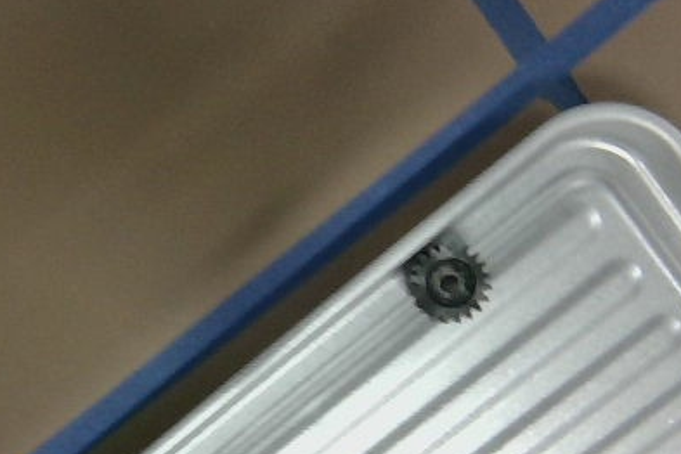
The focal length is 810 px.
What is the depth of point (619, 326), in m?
0.225
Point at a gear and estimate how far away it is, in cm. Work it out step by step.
Pixel: (444, 272)
Edges: (423, 248), (471, 314)
Size in pixels = sqrt((471 - 423)^2 + (314 - 248)^2) = 82 px
Physical size: about 2.1 cm
Distance = focal length * physical size / size in pixels = 810 * 2.1 / 82 = 20.7 cm
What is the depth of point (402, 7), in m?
0.215
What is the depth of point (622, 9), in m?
0.216
